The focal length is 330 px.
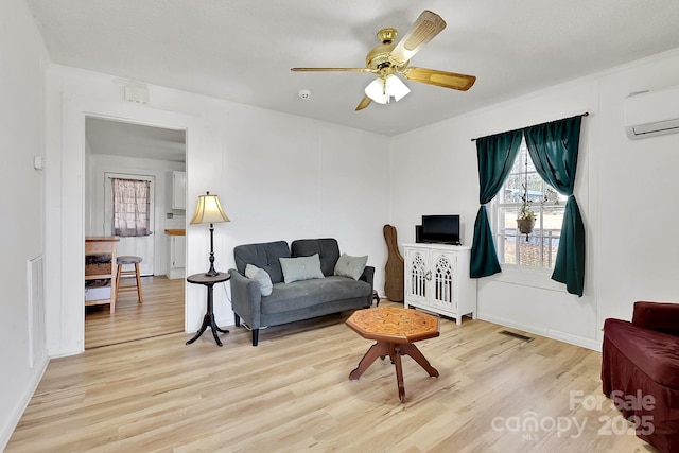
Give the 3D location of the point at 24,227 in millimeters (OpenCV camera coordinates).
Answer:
(-2016, 7, 2098)

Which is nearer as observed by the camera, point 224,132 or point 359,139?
point 224,132

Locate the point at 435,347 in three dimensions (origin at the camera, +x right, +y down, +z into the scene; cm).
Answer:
(90, 113, 306)

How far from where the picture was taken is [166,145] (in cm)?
554

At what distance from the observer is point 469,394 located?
2248 mm

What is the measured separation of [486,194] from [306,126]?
2.37 meters

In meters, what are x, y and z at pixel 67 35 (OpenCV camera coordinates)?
(-1.99, -1.40, 2.39)

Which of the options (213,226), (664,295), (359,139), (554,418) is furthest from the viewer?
(359,139)

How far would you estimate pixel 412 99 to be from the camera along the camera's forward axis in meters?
3.59

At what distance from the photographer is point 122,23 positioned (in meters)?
2.25

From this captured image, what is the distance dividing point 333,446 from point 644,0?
316cm

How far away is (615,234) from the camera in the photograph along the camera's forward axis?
288 cm

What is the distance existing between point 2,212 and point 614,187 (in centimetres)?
432

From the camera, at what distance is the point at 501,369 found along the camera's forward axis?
2.60m

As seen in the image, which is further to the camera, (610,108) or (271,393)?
(610,108)

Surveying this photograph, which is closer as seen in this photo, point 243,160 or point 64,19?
point 64,19

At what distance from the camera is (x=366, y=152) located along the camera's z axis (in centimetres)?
486

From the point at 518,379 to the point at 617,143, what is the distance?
2204mm

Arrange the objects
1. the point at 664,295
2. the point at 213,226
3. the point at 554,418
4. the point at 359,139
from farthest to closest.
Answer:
1. the point at 359,139
2. the point at 213,226
3. the point at 664,295
4. the point at 554,418

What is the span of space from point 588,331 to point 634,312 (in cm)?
88

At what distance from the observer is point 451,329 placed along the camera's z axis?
3.57 meters

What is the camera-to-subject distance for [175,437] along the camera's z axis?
5.89 ft

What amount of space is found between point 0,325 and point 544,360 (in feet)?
12.1
